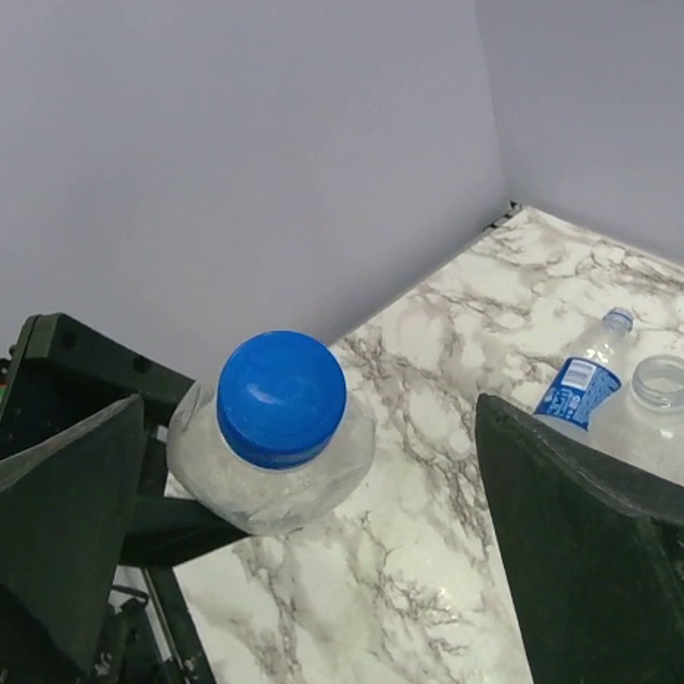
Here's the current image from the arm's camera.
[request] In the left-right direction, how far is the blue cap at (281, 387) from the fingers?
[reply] left by 0.005 m
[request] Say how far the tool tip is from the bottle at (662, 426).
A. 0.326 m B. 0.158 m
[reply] A
